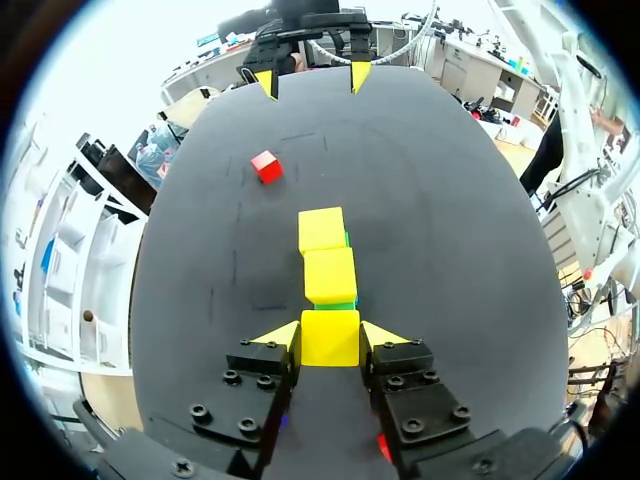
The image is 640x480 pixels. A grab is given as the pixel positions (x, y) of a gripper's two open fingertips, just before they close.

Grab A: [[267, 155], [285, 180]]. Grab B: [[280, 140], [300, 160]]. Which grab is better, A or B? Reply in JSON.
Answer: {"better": "A", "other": "misses"}

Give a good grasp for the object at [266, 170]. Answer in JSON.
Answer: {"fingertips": [[252, 181], [282, 162]]}

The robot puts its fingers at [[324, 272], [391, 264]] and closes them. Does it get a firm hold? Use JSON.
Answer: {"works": false, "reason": "finger_hits_object"}

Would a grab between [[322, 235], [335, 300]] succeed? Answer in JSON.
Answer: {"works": false, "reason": "too_narrow"}

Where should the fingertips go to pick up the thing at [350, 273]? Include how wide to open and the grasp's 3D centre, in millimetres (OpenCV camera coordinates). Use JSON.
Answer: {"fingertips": [[294, 272], [363, 259]], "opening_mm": 54, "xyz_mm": [-1, 16, 160]}

